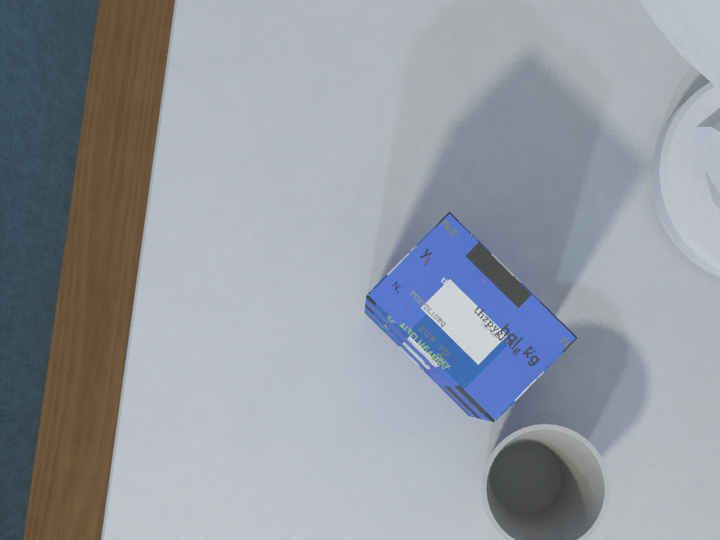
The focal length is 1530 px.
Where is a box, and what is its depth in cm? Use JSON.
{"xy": [467, 321], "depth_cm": 80.9}
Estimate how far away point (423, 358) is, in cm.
86.8
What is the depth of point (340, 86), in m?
1.01
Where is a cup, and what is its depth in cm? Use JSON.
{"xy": [545, 485], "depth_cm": 98.2}
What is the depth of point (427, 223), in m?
1.00
